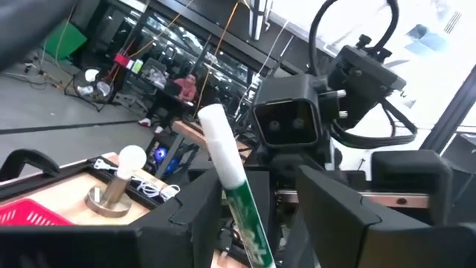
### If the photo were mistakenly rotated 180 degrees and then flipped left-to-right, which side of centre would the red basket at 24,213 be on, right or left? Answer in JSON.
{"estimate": "left"}

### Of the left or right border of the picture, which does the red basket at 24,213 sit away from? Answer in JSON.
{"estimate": "right"}

